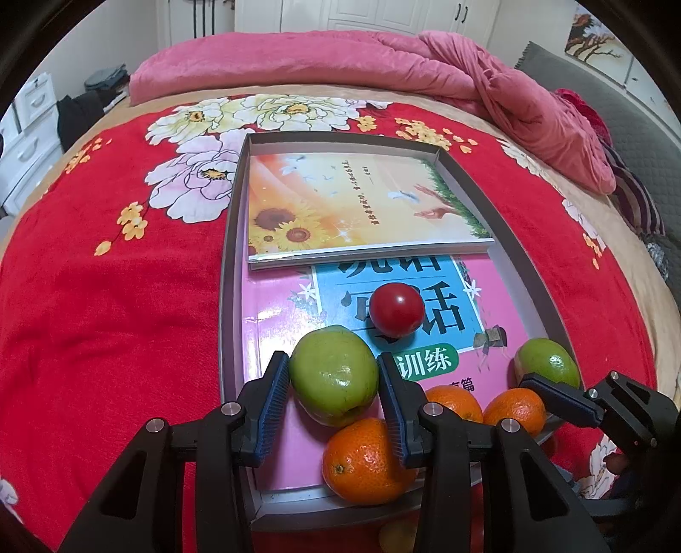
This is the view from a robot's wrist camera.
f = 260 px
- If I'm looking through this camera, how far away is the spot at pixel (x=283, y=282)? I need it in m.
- roughly 0.164 m
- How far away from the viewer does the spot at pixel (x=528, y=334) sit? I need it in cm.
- roughly 17.1 cm
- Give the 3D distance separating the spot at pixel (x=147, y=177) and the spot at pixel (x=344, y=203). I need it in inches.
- roughly 8.0 in
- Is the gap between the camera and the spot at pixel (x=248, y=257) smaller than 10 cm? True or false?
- false
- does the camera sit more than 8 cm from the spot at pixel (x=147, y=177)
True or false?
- true
